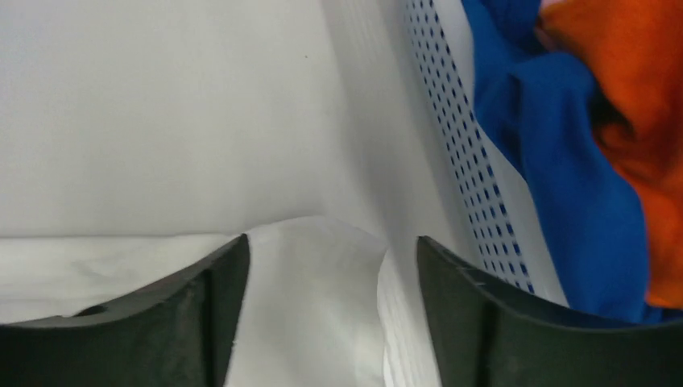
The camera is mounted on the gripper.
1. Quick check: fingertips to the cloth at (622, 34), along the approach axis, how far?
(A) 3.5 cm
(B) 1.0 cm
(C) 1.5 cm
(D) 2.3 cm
A
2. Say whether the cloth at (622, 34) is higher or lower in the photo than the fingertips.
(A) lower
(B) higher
B
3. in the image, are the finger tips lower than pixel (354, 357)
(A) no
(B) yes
A
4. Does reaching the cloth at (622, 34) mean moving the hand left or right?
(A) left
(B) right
B
